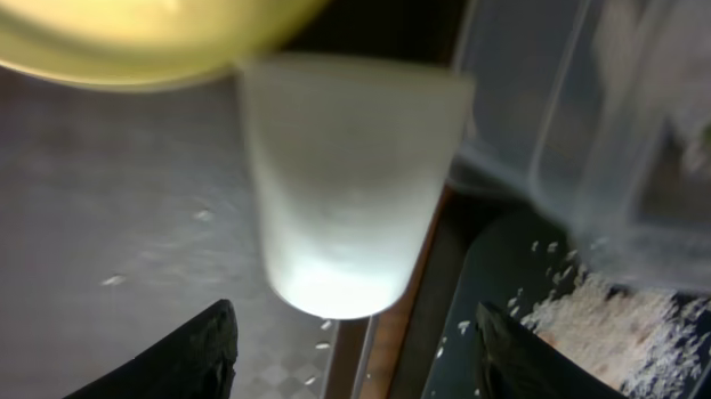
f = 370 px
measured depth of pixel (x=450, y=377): 227mm.
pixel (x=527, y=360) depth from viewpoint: 74mm.
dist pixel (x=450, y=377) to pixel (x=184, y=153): 197mm.
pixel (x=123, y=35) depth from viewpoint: 128mm.
